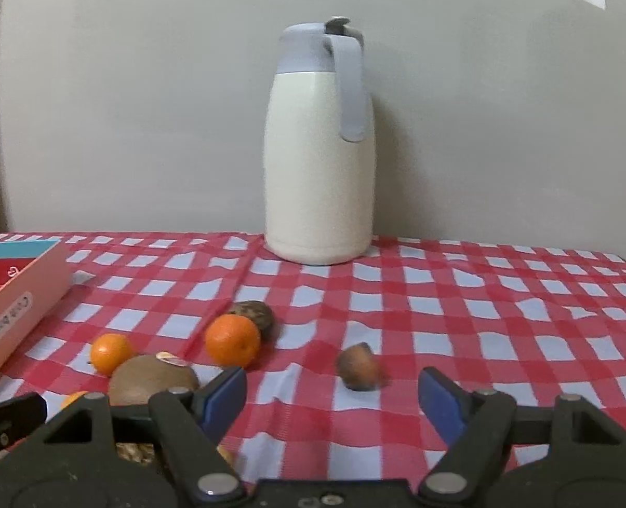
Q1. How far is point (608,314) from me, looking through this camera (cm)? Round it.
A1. The camera is 32 centimeters from point (608,314).

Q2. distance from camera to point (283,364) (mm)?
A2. Approximately 270 millimeters.

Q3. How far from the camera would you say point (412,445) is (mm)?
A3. Looks like 196 millimeters.

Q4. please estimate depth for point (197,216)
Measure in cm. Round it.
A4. It's roughly 57 centimeters from the lens.

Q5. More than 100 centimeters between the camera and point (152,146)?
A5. nope

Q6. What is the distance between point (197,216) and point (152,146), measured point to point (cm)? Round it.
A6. Around 13 centimeters.

